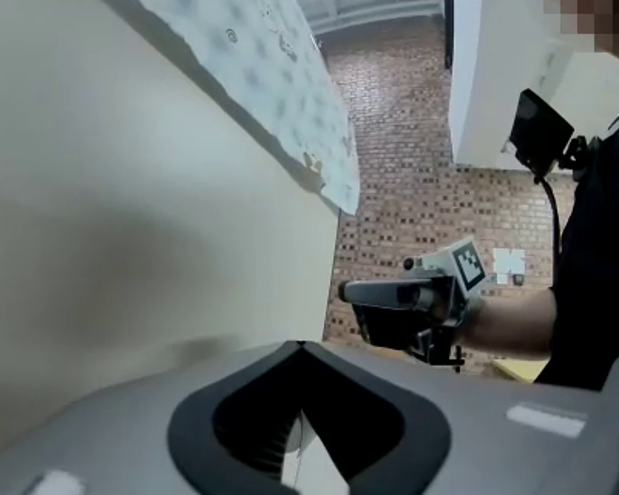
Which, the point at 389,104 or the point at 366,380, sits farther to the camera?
the point at 389,104

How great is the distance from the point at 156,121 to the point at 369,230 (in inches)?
86.14

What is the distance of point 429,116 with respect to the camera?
2203 millimetres

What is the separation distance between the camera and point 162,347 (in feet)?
0.72

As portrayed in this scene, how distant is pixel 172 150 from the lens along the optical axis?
0.21 m

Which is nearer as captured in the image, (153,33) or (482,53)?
(153,33)

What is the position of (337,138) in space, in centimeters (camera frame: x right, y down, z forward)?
(8.6, -33.0, 65.1)

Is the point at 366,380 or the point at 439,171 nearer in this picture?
the point at 366,380

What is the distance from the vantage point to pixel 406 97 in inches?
92.43

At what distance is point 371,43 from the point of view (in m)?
2.73

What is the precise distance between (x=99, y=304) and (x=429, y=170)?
253.7 centimetres

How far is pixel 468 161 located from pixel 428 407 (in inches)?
100.39

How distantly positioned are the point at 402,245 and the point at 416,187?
1.999 ft

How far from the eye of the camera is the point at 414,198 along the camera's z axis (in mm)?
2125

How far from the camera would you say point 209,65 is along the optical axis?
0.706 feet

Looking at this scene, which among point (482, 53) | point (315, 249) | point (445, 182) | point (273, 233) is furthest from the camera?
point (445, 182)

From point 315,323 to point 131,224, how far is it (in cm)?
53.5

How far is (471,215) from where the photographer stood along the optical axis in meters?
1.89

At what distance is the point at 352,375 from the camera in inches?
3.05

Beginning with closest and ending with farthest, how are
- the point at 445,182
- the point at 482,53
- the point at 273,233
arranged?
the point at 273,233 < the point at 482,53 < the point at 445,182

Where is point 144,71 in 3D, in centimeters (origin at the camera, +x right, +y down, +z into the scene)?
(-16.4, -17.3, 16.1)

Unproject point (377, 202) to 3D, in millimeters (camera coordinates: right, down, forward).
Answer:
(687, -446, 2262)

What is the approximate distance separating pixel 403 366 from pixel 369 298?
0.18 metres
